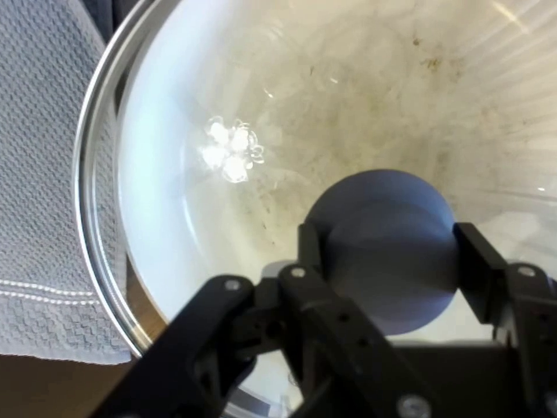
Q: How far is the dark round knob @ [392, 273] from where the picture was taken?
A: I'd estimate 14.3 centimeters.
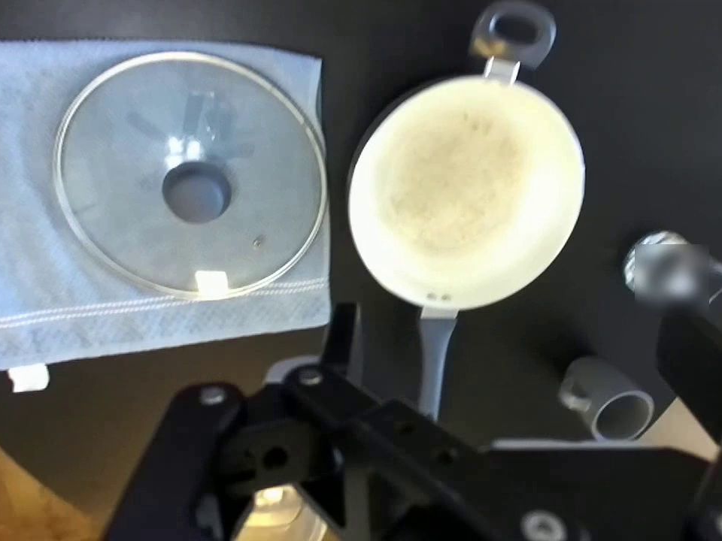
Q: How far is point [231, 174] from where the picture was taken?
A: I'd estimate 59.7 centimeters.
